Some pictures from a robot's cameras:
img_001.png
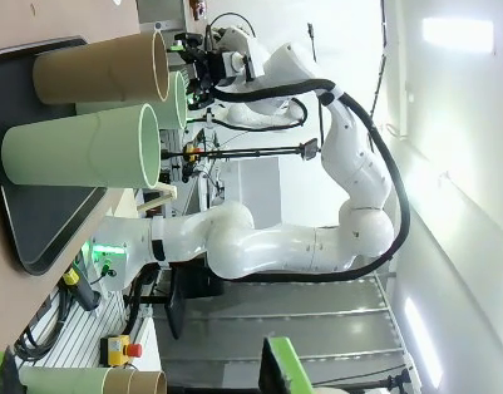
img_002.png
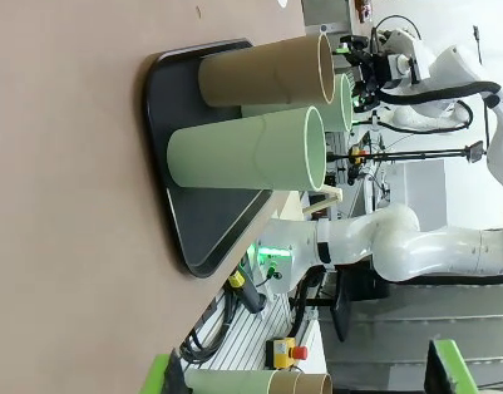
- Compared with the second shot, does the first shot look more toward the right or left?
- Right
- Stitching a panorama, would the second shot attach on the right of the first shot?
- No
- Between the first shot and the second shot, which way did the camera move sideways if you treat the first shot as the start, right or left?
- Left
